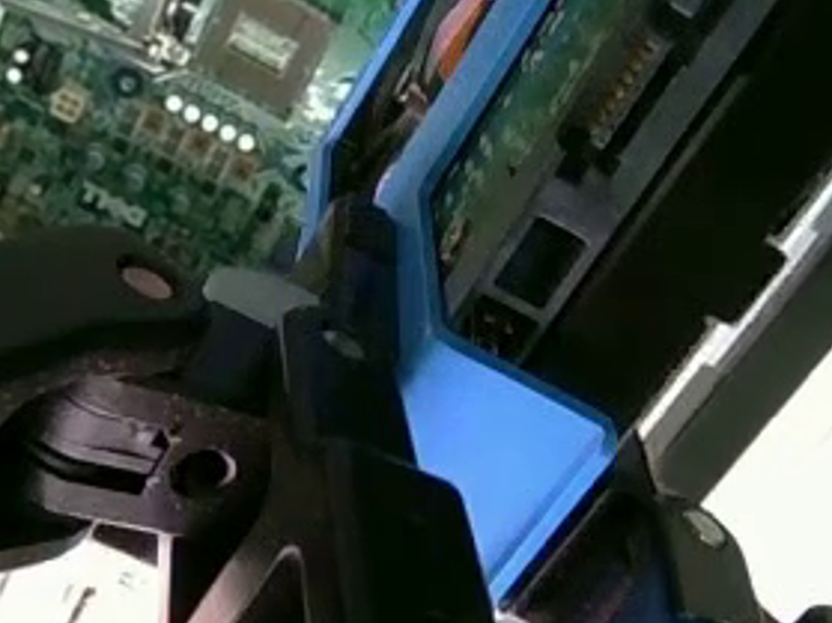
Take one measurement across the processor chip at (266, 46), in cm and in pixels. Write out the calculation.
Real size ≈ 4.2 cm
Opposite edges: (209, 18), (316, 71)
Size in pixels = √((316 - 209)² + (71 - 18)²) = 119 px
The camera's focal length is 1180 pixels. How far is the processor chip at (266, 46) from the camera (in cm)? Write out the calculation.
Depth = focal length × real size / size in pixels = 1180 × 4.2 / 119 = 41.6 cm
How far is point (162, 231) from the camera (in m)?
0.462
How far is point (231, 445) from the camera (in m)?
0.110
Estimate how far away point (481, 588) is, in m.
0.089
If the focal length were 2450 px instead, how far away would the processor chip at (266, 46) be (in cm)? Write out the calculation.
Depth = focal length × real size / size in pixels = 2450 × 4.2 / 119 = 86.5 cm
